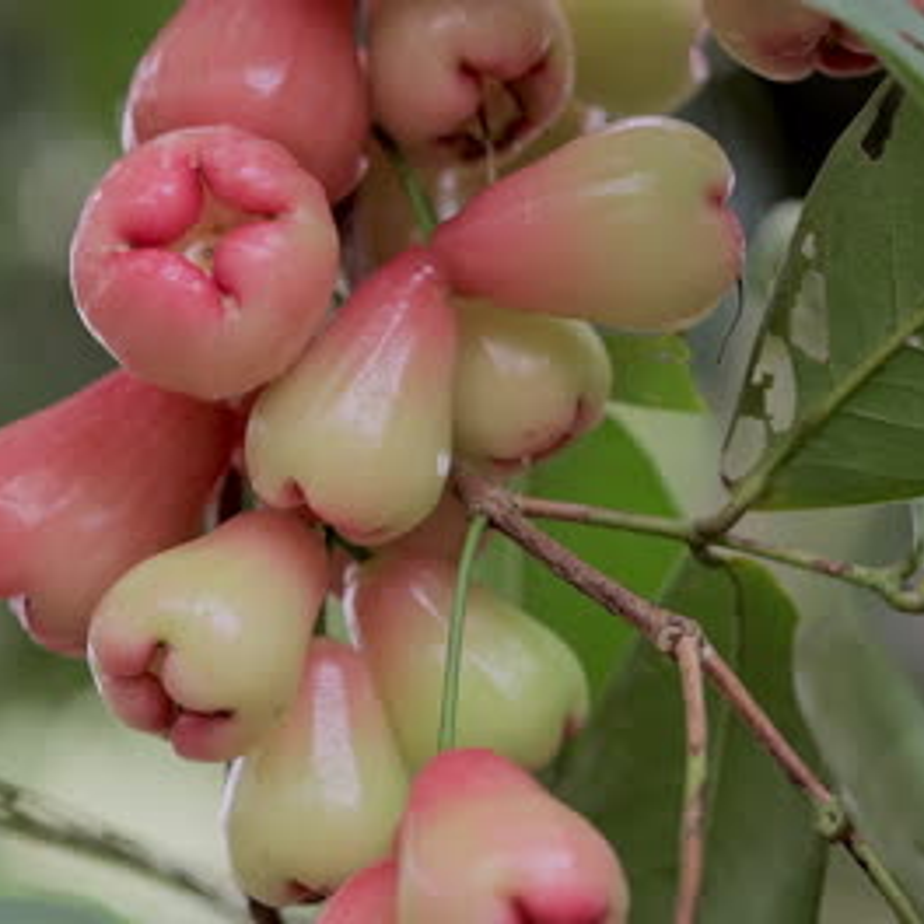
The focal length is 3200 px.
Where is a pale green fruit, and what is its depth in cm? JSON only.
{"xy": [316, 785], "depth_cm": 46.2}
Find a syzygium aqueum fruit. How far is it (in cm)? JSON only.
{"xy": [603, 229], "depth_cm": 46.9}
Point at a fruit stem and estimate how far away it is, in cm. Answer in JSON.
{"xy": [456, 635], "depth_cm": 46.4}
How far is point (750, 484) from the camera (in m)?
0.501
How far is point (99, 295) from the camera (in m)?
0.456
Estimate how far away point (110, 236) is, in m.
0.458
